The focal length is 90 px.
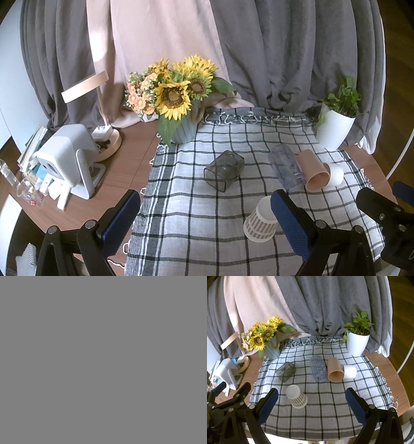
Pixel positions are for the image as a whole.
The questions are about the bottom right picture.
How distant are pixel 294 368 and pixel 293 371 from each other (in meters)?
0.017

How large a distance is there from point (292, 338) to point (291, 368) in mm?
310

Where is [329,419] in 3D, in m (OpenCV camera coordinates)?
(0.070, 0.218, 0.256)

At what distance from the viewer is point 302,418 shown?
0.270 m

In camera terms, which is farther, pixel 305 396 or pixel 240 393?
pixel 305 396

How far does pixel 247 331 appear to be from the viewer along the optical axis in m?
0.520

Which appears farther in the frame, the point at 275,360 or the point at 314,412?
the point at 275,360

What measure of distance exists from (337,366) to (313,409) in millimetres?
204

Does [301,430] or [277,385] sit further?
[277,385]

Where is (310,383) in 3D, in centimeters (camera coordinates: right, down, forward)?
(0.1, 10.7, 39.0)

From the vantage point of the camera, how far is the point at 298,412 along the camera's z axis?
28.9 cm

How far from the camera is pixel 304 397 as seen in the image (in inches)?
11.77

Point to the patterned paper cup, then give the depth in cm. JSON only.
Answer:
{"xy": [296, 397], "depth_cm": 25.7}

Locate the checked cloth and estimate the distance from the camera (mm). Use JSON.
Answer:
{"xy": [324, 408], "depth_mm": 293}

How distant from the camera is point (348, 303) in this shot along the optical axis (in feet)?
1.356

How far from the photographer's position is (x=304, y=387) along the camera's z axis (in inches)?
14.84

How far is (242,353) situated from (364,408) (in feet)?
2.880

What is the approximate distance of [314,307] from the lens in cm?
46.0

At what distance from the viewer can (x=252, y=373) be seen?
1.610ft
